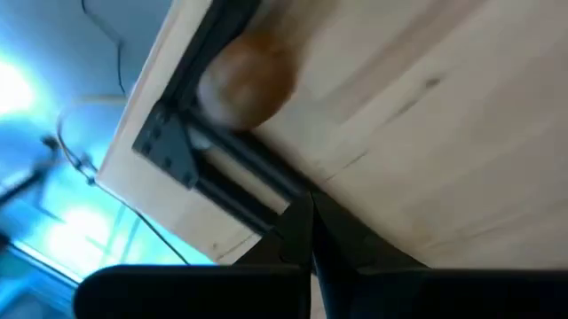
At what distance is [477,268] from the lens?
251 mm

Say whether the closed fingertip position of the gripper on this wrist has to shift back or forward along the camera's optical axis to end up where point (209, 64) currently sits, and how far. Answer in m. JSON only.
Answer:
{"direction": "forward", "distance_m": 0.056}

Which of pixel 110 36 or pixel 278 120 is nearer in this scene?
pixel 278 120

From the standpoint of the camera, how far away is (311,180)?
0.240 meters

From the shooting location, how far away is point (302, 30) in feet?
0.578

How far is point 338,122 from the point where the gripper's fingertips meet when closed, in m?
0.110

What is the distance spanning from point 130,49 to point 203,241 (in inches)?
43.87

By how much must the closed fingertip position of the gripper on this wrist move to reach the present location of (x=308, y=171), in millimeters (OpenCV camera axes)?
(8, -11, 127)

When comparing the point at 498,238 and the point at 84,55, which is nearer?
the point at 498,238

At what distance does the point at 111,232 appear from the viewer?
192.6cm

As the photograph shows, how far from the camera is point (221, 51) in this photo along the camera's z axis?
0.535ft

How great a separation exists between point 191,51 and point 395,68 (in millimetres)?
128

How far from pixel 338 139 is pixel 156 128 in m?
0.138

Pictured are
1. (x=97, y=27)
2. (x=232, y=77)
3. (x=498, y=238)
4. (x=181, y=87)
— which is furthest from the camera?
(x=97, y=27)

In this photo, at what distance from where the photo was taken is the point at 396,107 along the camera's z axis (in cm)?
18.9

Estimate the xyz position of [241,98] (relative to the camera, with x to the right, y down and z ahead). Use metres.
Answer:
(-0.026, -0.037, 0.168)

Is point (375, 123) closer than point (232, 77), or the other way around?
point (232, 77)

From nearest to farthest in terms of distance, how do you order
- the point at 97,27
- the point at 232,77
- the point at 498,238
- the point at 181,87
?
the point at 232,77, the point at 181,87, the point at 498,238, the point at 97,27

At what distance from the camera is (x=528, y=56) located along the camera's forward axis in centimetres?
15.6

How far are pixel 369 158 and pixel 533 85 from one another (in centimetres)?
10.4

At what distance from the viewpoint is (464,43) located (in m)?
0.159

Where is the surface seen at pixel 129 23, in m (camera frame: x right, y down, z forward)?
(-0.598, -0.529, 1.086)

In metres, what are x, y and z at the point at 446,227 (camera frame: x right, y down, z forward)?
(0.132, 0.054, 0.235)

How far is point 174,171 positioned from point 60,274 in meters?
2.980

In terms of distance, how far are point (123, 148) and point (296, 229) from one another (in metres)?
0.254

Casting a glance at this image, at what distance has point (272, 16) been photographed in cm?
17.5

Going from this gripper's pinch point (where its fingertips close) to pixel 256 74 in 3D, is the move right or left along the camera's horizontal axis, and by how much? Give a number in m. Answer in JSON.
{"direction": "left", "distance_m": 0.027}
